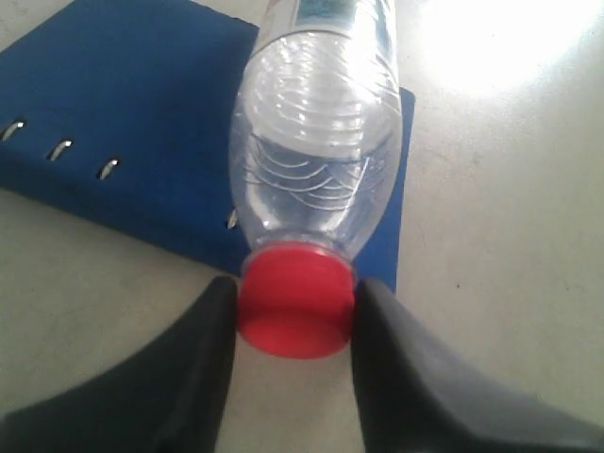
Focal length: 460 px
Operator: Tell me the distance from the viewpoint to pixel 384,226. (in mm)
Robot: Its depth is about 192 millimeters.
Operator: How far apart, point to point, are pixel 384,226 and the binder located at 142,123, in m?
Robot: 0.108 meters or so.
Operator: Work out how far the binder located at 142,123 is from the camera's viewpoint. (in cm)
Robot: That's 19.2 centimeters.
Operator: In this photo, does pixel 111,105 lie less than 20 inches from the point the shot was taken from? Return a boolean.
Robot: True
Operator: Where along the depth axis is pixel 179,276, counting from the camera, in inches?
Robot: 7.1 inches or so.
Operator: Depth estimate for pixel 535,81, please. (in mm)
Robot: Maybe 320 millimeters.
